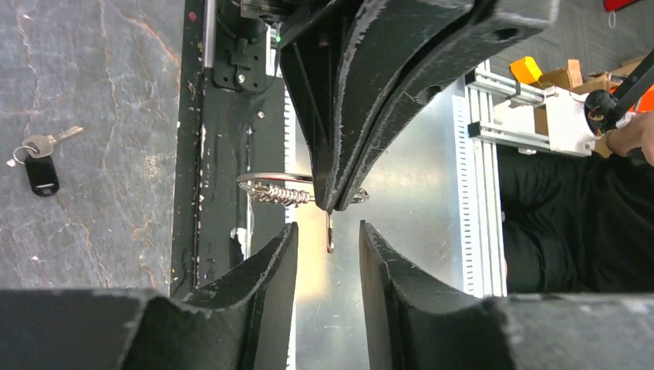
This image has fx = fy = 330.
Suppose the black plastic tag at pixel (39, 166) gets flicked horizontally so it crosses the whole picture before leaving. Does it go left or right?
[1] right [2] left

[1]

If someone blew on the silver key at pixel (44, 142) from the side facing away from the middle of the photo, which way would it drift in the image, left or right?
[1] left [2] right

[2]

